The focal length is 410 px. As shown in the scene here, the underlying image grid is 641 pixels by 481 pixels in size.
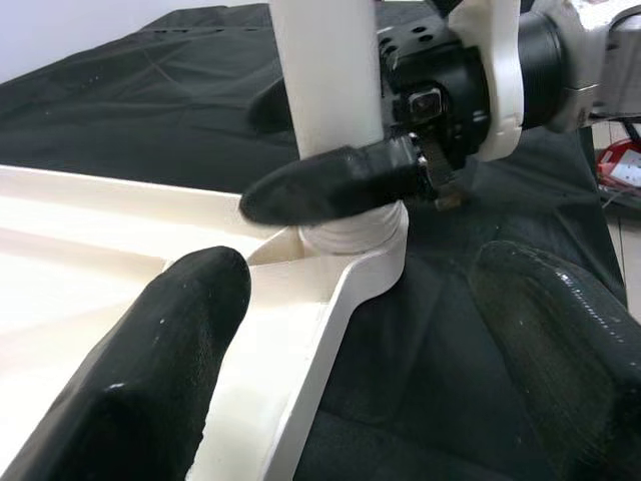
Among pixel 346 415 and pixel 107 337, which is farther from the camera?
pixel 346 415

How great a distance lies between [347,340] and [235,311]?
0.387 feet

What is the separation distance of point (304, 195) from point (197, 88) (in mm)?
378

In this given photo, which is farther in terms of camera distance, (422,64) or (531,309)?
(422,64)

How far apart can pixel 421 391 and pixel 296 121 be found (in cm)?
12.7

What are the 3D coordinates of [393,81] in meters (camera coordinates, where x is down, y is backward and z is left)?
(-0.063, -0.163, -0.027)

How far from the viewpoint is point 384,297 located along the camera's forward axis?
21.8 cm

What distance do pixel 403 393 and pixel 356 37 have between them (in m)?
0.14

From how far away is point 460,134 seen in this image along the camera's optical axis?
17.2 centimetres

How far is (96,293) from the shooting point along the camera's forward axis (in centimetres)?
23.5

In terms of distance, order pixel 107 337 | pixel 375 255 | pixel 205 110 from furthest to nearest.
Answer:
pixel 205 110, pixel 375 255, pixel 107 337

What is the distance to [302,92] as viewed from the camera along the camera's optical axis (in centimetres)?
15.8

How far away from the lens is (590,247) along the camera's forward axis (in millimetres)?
226

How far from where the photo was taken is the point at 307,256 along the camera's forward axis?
0.728ft

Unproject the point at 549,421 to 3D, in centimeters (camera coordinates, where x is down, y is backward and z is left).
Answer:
(3.2, -6.9, -3.8)

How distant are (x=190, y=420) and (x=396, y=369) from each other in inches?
5.30

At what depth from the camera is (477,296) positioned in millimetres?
96

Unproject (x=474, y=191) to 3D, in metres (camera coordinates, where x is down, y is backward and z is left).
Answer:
(-0.030, -0.268, -0.097)

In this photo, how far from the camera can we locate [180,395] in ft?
0.20

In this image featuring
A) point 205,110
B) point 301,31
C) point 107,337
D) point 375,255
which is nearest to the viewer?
point 107,337

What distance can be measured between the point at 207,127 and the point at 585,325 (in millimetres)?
385

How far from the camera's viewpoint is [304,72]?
15.1 centimetres

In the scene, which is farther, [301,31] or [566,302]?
[301,31]
